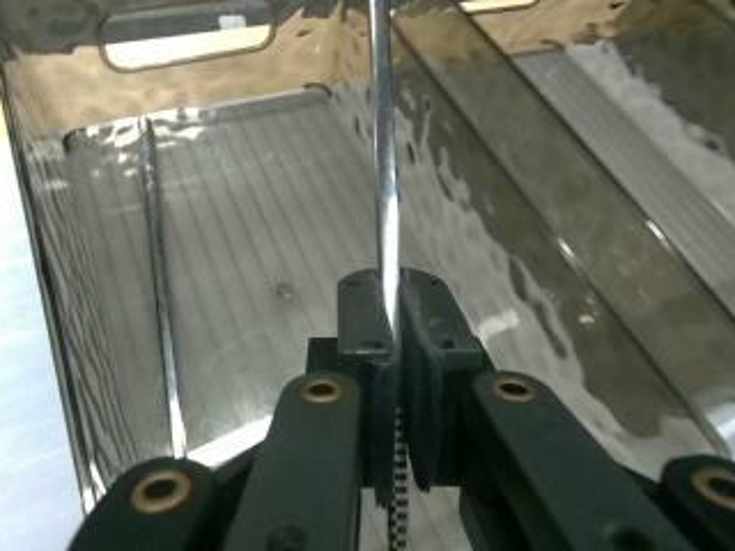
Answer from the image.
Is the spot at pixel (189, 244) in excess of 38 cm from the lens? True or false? false
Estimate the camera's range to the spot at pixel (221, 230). 0.236 m
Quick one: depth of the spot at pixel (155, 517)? 0.051 m
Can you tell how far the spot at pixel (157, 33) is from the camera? 0.240 m
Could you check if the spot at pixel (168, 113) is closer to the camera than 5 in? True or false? false
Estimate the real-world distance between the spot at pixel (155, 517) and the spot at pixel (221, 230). 0.197 m
